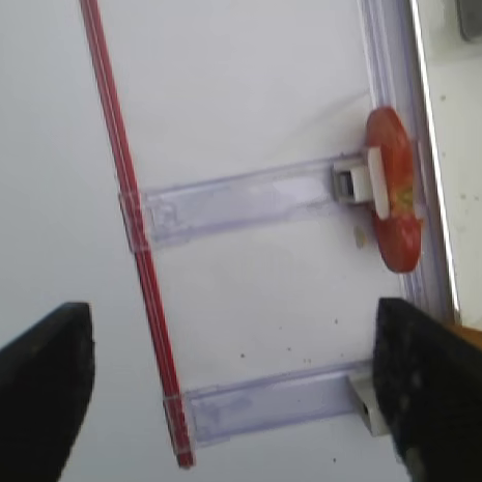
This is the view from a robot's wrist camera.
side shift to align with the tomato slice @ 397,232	9 centimetres right
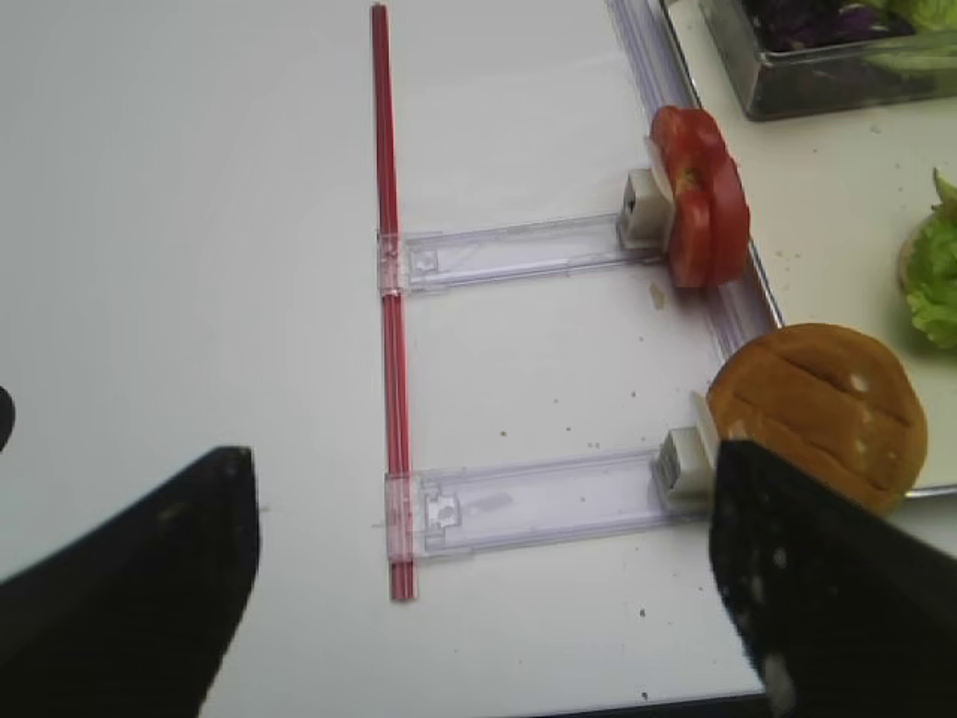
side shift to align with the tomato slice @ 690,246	10 centimetres right
